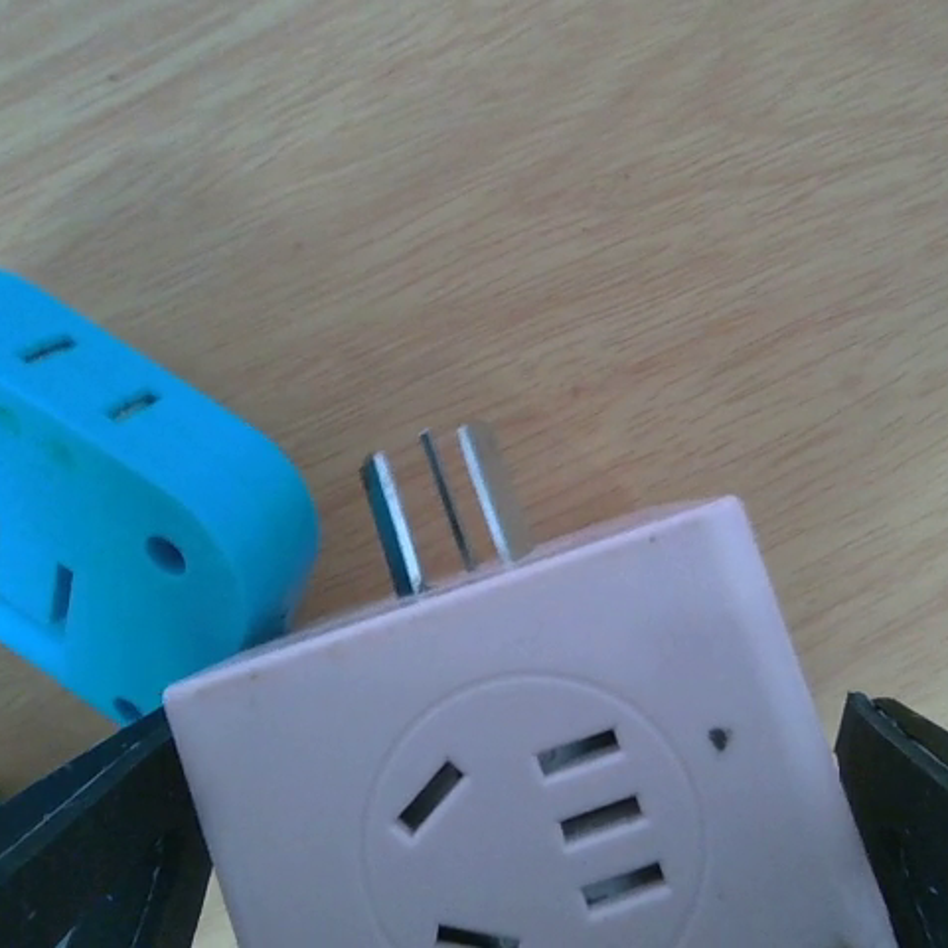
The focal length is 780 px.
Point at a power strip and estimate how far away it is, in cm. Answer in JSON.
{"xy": [559, 749], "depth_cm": 7.2}
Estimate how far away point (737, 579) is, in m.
0.07
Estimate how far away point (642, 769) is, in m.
0.07
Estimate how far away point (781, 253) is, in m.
0.14
